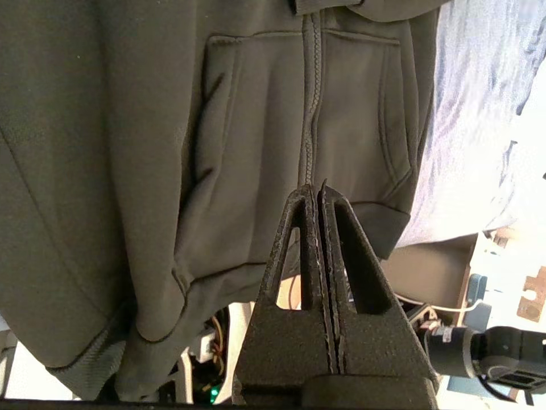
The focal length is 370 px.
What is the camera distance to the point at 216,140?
0.216 m

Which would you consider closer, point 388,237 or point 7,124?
point 7,124

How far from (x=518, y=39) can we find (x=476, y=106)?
299mm

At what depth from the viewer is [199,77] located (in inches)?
8.29

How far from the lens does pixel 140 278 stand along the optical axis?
195mm

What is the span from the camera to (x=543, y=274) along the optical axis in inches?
58.32

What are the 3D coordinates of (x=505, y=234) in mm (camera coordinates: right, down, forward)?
(953, 124, 1508)

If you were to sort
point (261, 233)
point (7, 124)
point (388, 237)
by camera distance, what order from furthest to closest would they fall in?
point (388, 237), point (261, 233), point (7, 124)

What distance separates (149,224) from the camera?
0.184 meters

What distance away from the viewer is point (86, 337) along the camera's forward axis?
0.221 metres

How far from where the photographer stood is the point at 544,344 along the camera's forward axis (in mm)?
552

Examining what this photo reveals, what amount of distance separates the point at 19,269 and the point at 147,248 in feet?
0.182

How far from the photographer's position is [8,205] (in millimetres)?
156

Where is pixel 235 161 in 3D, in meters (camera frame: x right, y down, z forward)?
(-0.025, -0.028, 0.244)

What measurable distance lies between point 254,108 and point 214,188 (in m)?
0.058

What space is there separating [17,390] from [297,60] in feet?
1.931

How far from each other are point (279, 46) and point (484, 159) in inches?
30.03

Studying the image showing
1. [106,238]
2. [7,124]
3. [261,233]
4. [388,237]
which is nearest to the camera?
[7,124]

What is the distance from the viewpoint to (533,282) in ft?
4.892

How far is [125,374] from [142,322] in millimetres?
55

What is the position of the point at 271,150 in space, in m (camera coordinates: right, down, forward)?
(-0.002, -0.038, 0.263)

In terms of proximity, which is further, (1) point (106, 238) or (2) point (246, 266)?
(2) point (246, 266)

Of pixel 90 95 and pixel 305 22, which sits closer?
pixel 90 95
